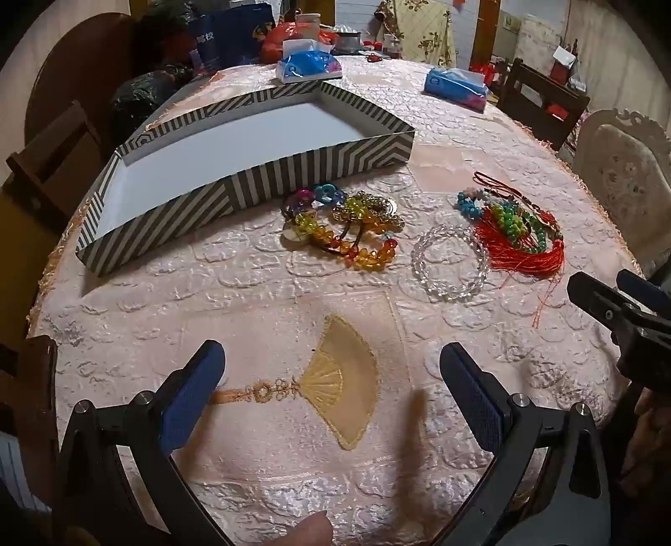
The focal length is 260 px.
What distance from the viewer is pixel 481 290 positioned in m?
0.160

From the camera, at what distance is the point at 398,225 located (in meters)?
0.187

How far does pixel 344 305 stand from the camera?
0.510ft

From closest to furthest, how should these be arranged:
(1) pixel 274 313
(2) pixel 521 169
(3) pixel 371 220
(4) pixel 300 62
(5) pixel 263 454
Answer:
(5) pixel 263 454
(1) pixel 274 313
(3) pixel 371 220
(2) pixel 521 169
(4) pixel 300 62

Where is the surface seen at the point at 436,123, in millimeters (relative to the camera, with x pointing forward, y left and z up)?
(319, -158, 228)

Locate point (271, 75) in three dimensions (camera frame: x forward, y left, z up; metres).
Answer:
(0.490, 0.150, 0.495)

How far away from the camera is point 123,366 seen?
0.125 metres

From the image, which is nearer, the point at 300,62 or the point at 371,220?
the point at 371,220

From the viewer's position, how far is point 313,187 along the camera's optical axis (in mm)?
215

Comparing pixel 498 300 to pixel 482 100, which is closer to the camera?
pixel 498 300

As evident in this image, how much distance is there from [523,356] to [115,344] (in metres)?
0.282

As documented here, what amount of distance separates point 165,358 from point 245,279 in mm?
76

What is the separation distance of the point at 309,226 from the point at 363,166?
9.3 cm

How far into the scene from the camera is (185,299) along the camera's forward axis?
0.157 meters

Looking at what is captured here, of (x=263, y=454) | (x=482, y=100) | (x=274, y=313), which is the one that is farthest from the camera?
(x=482, y=100)

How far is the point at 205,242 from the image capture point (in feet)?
0.603

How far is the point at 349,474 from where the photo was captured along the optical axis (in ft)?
0.329

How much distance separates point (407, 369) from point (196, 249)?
6.67 inches

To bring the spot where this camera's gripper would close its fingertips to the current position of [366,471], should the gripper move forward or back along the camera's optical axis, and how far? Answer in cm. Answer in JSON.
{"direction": "back", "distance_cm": 3.0}

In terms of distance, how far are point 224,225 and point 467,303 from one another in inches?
7.49

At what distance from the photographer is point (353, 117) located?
0.291m

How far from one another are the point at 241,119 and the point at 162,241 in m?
0.238

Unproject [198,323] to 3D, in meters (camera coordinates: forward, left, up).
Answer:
(0.147, 0.084, -0.031)

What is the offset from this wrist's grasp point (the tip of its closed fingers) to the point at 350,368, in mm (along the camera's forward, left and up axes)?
(3, -10, -16)

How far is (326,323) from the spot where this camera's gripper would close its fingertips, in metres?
0.020

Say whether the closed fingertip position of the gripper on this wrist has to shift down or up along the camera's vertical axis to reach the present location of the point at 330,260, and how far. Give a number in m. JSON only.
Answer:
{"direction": "up", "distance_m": 0.045}

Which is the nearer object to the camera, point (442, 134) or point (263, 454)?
point (263, 454)
